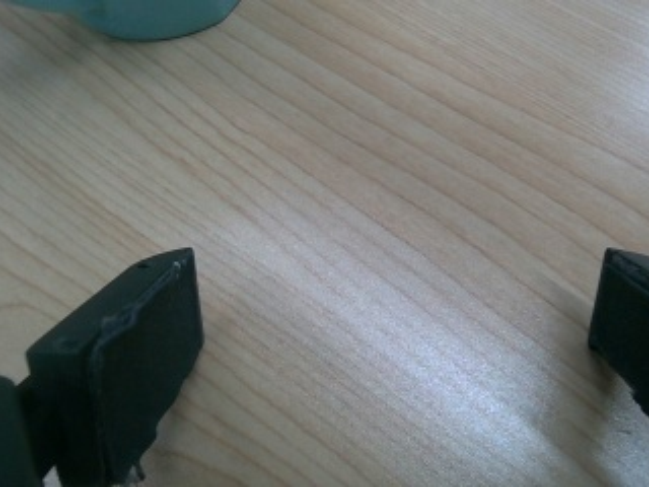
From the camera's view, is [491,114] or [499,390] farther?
[491,114]

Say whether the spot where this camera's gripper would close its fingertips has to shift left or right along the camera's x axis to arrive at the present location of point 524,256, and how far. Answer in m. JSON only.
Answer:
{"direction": "right", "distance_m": 0.033}

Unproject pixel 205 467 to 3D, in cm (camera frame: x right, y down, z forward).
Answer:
(-2.4, 4.6, 9.1)

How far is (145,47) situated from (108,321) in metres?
0.118

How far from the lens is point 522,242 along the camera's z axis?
108mm

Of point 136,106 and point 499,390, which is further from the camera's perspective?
point 136,106

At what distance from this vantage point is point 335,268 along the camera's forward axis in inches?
4.27

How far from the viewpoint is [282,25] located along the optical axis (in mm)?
151

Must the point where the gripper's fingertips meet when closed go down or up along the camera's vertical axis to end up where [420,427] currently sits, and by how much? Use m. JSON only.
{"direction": "down", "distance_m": 0.032}

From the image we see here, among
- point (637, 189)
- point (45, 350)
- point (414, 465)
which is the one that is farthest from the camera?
point (637, 189)

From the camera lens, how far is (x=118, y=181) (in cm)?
12.5

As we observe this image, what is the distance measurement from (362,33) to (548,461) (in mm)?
134

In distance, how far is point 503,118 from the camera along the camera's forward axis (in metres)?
0.126

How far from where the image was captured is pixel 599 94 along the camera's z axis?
12.8 centimetres

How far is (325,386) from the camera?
0.096m

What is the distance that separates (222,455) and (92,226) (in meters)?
0.068

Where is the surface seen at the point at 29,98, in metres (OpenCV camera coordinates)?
(-0.091, -0.045, 0.142)

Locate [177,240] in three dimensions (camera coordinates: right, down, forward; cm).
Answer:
(-3.7, -0.1, 11.5)

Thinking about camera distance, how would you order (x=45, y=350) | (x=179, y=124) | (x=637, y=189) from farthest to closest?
(x=179, y=124)
(x=637, y=189)
(x=45, y=350)

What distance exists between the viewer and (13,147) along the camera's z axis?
0.133 meters

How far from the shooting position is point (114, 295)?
2.80 inches

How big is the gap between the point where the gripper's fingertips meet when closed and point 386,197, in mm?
19

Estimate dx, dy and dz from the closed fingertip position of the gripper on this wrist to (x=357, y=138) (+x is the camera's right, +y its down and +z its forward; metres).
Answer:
(-0.007, -0.036, 0.015)

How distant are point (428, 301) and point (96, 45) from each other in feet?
0.450

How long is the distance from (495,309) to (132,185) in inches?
3.95

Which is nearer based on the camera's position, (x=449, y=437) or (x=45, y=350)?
(x=45, y=350)

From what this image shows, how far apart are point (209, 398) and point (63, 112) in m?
0.100
